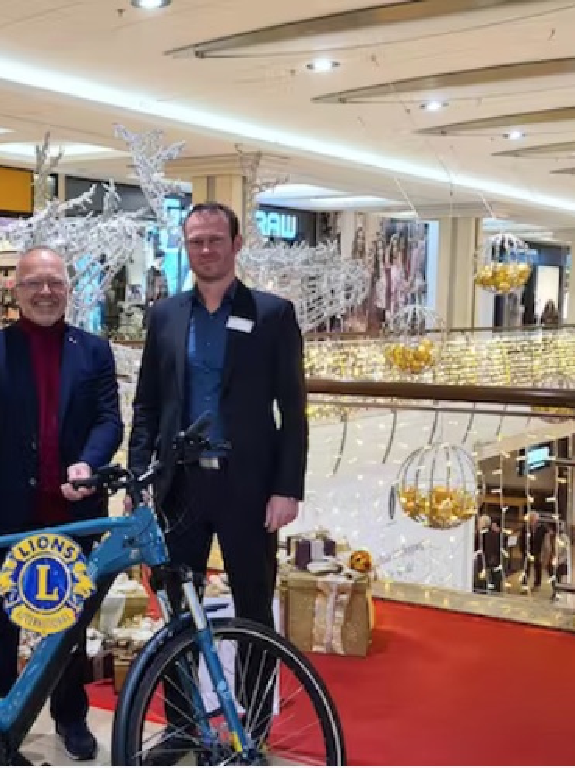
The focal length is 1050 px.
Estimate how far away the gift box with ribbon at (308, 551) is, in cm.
397.5
